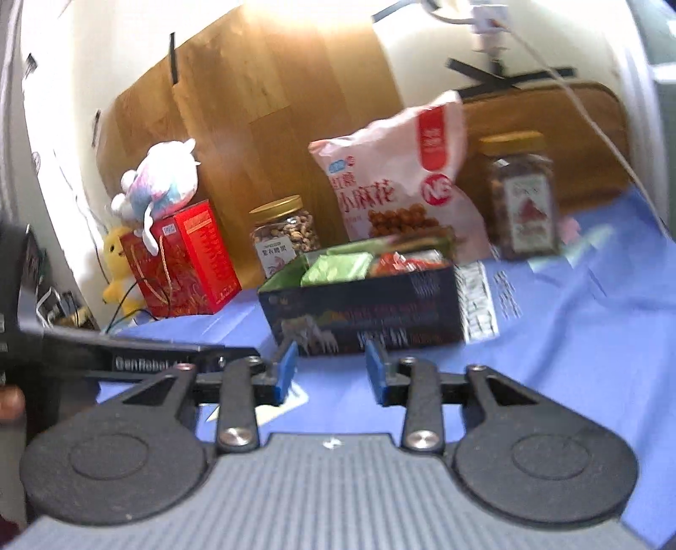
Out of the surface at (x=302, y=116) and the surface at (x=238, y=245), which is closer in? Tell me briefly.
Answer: I'd say the surface at (x=302, y=116).
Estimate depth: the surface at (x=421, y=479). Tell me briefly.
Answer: About 4.3 cm from the camera.
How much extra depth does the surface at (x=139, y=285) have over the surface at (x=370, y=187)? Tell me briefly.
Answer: Roughly 16.4 cm.
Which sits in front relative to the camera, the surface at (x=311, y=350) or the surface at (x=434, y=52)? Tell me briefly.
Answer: The surface at (x=311, y=350).
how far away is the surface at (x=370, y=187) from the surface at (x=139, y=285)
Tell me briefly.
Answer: I'd say 51.8 cm.
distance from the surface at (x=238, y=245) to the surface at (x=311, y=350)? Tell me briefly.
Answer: That's roughly 36.6 cm.
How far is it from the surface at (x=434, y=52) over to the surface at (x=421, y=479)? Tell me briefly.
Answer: Looks like 51.1 cm.
